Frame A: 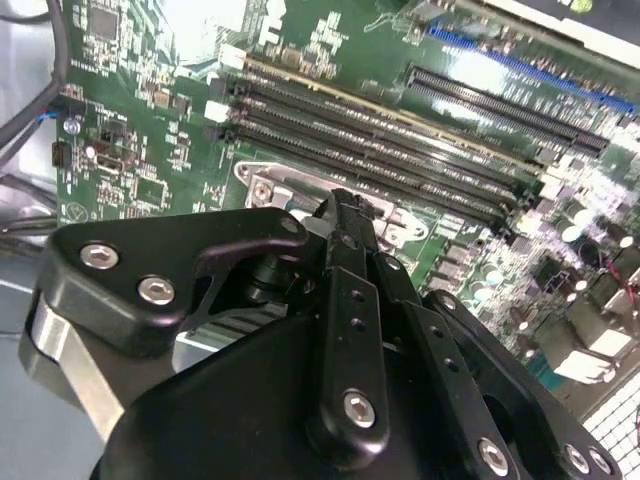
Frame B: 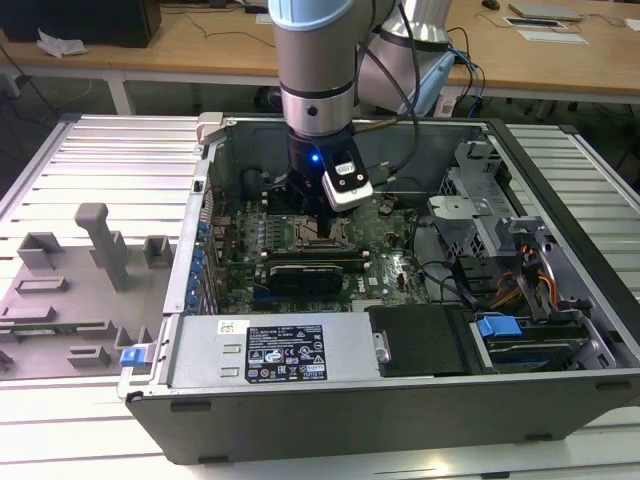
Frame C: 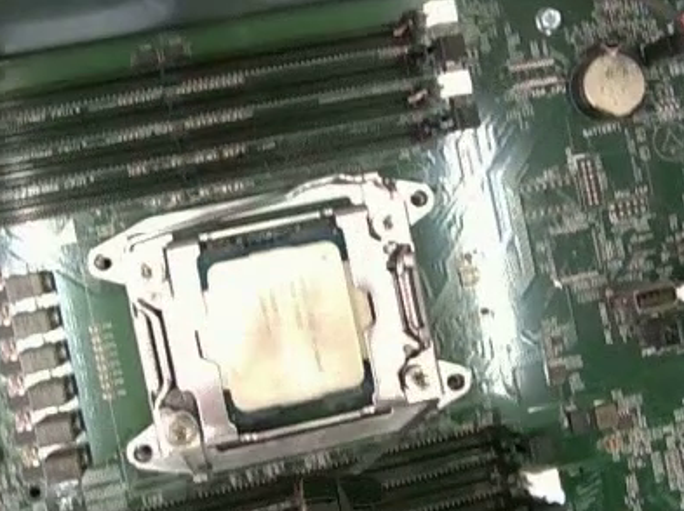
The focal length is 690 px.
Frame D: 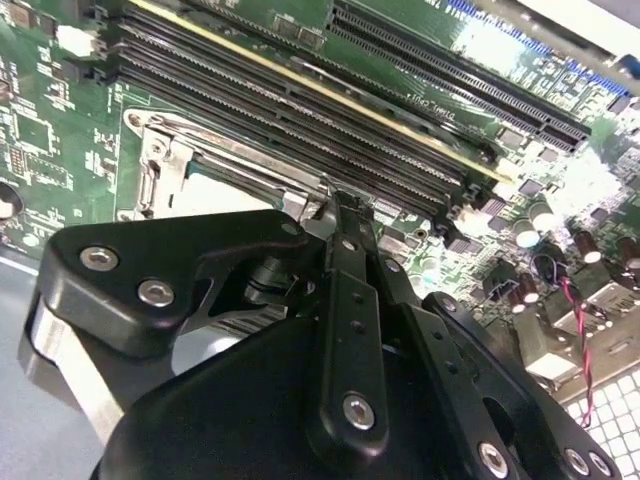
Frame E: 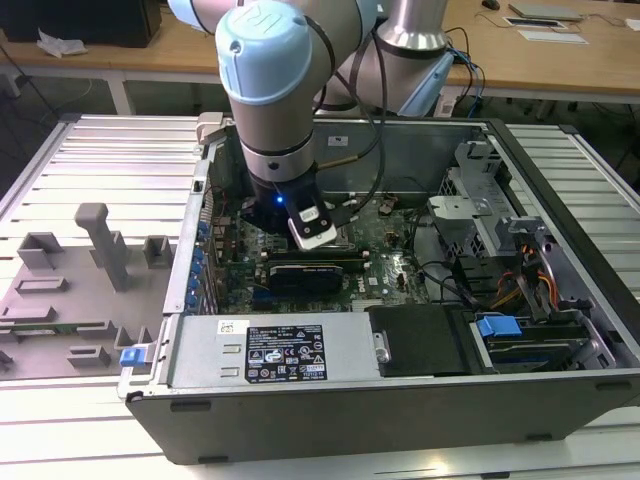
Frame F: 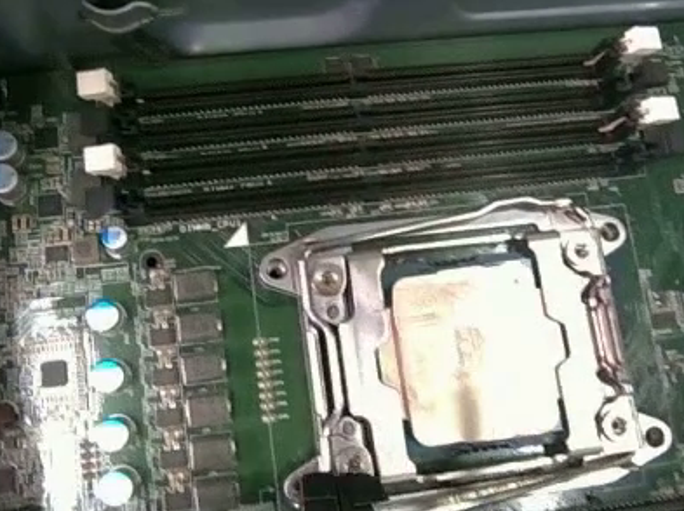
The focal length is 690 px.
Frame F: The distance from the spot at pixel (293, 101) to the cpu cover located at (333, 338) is 0.066m.
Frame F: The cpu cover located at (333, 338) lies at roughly 0.177m from the camera.
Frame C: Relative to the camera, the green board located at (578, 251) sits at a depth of 0.218m.
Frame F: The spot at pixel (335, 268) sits 0.180m from the camera.
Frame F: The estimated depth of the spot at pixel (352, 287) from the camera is 0.179m.
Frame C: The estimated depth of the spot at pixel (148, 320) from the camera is 0.192m.
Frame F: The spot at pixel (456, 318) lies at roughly 0.179m from the camera.
